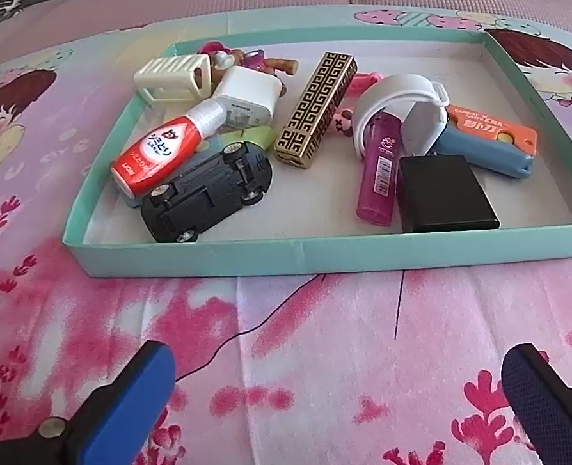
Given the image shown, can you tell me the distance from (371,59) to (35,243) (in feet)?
0.996

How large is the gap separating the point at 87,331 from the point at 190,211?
83 mm

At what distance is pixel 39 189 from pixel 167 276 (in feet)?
0.531

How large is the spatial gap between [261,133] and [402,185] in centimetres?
9.8

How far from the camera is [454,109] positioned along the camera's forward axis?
22.6 centimetres

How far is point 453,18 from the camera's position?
381 millimetres

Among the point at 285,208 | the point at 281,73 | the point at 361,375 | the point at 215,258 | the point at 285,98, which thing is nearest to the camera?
the point at 361,375

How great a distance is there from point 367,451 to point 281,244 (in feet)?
0.305

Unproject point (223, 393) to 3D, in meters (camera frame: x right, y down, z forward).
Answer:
(-0.027, 0.066, 0.151)

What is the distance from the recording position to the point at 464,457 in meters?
0.121

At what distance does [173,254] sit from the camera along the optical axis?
0.179 m

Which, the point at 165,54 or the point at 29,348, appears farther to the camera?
the point at 165,54

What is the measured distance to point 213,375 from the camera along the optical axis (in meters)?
0.157

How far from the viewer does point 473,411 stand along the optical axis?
133mm

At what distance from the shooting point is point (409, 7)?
1.377 feet

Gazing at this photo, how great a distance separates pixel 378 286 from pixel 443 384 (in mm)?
55

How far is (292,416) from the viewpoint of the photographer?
0.142 meters

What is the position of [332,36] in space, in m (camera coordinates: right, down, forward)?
(0.037, -0.173, 0.316)

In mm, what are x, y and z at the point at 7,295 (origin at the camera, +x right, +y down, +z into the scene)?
(-173, 38, 197)

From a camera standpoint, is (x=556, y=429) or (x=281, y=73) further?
(x=281, y=73)

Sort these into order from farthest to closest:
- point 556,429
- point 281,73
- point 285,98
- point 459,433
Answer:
point 281,73, point 285,98, point 459,433, point 556,429

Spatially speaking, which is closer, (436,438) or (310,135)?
(436,438)

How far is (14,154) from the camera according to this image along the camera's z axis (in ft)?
1.002
